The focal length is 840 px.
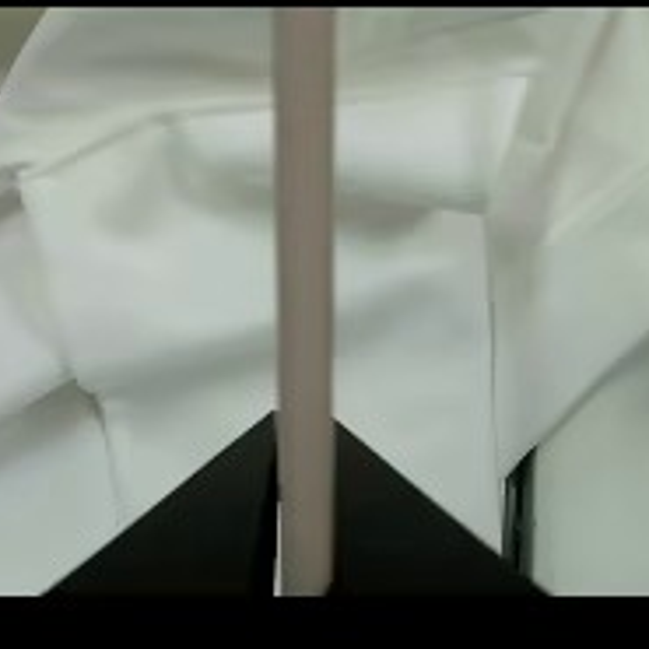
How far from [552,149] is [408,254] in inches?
3.37

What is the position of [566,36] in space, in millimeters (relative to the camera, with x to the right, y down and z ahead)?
(115, -137, 407)

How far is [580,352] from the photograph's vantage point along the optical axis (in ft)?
1.233

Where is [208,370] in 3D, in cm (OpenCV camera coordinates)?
(-5.0, 2.0, 36.4)

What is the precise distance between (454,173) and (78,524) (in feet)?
0.736

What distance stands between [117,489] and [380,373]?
12.3 cm

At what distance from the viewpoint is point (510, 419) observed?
372mm

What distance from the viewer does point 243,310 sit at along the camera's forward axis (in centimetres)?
37.2

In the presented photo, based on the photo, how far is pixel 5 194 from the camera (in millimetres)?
369

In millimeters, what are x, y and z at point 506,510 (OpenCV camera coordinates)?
(78, 80, 368)

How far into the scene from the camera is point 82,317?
364 millimetres

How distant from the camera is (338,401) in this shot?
0.365m

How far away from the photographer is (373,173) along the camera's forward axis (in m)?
0.381

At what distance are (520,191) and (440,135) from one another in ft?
0.146

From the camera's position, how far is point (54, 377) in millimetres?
356

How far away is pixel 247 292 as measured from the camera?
0.373 meters

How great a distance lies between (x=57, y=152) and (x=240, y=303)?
105 mm

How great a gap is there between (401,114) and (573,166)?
0.268 feet
